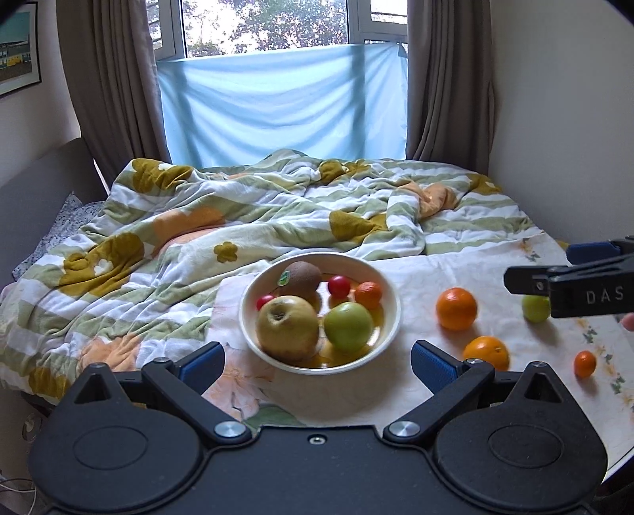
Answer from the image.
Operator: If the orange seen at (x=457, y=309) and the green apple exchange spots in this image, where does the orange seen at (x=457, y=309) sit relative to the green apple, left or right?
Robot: left
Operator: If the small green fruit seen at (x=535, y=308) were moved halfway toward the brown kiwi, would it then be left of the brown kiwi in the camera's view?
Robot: no
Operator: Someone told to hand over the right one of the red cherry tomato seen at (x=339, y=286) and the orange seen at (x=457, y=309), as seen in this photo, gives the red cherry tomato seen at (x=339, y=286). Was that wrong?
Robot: yes
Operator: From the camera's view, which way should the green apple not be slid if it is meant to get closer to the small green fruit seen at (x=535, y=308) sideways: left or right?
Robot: left
